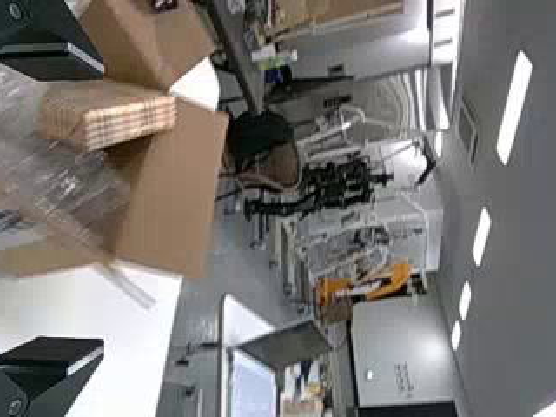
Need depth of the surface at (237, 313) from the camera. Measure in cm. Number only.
109.7
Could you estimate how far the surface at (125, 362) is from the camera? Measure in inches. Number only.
17.4
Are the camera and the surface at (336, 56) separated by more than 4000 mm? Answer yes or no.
yes
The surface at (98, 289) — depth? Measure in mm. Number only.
416
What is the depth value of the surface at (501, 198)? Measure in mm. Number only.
4429
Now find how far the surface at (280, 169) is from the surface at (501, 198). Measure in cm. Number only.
340.2
